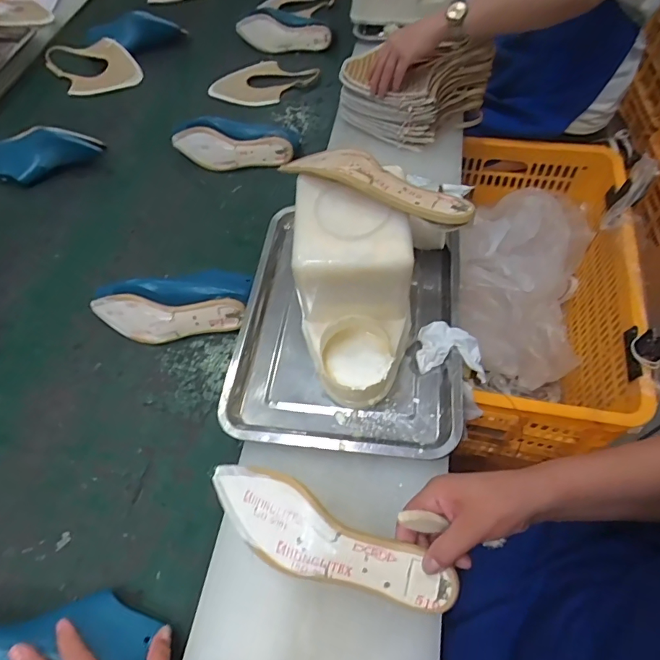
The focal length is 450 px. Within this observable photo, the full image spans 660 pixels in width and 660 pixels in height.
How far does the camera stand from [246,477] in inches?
17.52

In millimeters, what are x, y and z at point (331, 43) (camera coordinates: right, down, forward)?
(4, -730, 1141)

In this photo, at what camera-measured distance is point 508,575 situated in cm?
47.1

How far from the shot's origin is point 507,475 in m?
0.40

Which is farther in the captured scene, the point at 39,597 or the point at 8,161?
the point at 8,161

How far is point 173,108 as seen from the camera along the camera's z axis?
1077 millimetres

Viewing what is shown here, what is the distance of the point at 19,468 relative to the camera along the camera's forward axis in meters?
0.61

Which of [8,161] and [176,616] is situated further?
[8,161]

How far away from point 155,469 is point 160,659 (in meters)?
0.22

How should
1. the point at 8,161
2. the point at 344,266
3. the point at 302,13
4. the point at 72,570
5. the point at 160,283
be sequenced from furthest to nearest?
the point at 302,13, the point at 8,161, the point at 160,283, the point at 72,570, the point at 344,266

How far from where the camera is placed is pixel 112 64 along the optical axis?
3.828 feet

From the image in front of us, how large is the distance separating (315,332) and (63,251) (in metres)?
0.58

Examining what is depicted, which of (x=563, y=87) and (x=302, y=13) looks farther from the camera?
(x=302, y=13)

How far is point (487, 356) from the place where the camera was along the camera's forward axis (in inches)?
35.48

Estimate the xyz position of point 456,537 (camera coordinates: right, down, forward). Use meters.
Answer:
(0.107, 0.176, 0.379)

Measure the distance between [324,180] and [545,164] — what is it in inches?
27.75

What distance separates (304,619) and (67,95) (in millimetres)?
1282

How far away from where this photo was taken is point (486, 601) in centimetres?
46.7

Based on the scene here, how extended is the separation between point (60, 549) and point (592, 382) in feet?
2.88

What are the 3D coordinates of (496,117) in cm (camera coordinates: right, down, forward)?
(35.0, -44.6, 93.8)

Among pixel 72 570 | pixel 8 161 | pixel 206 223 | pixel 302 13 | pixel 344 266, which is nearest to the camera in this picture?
pixel 344 266

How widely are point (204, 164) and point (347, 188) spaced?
556 mm

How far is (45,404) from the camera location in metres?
0.66
